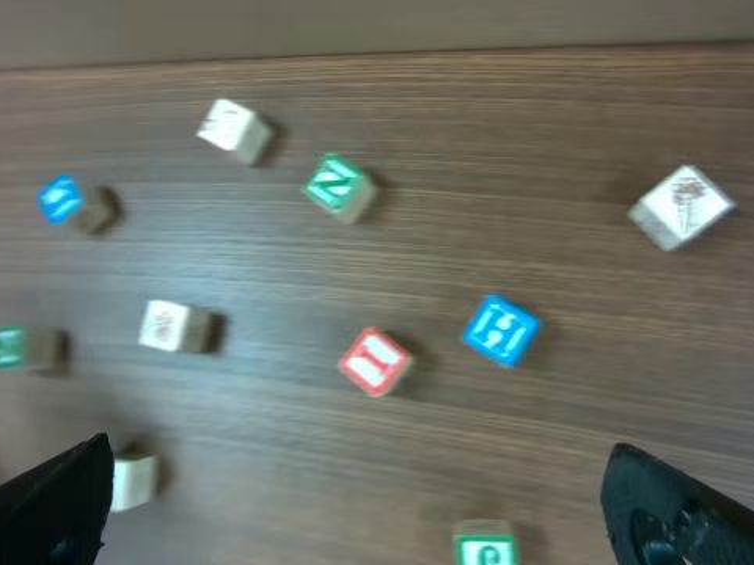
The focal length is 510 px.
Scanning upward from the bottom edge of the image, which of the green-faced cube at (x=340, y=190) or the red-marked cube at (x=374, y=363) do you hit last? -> the green-faced cube
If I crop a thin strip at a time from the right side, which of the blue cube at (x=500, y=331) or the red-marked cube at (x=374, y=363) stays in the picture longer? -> the red-marked cube
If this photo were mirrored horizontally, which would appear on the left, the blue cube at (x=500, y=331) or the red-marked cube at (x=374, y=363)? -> the blue cube
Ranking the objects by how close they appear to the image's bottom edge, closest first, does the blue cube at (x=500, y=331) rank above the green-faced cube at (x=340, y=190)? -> yes
